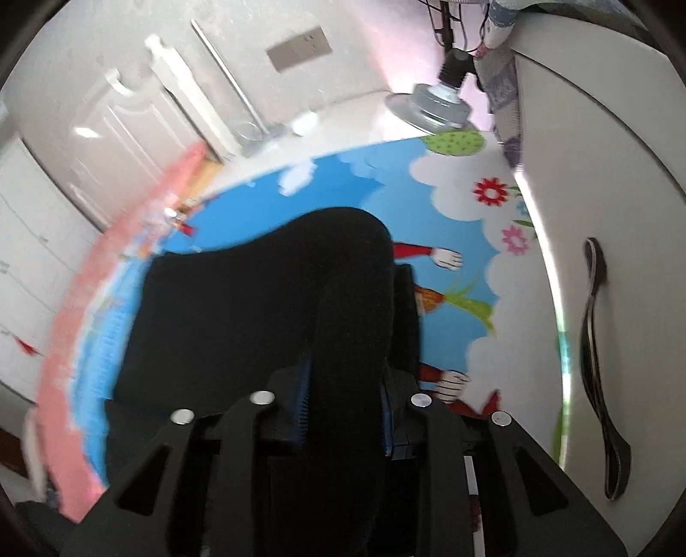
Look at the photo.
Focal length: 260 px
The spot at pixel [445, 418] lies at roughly 6.8 cm from the camera.
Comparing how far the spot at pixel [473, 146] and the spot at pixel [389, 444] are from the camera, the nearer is the spot at pixel [389, 444].
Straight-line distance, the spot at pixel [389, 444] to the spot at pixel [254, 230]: 31.6 cm.
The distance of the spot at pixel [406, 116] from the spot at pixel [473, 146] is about 14.4 cm.
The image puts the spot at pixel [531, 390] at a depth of 12.6 cm.
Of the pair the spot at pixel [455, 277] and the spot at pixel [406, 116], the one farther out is the spot at pixel [406, 116].
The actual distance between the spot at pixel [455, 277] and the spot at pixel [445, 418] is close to 14.0 cm.
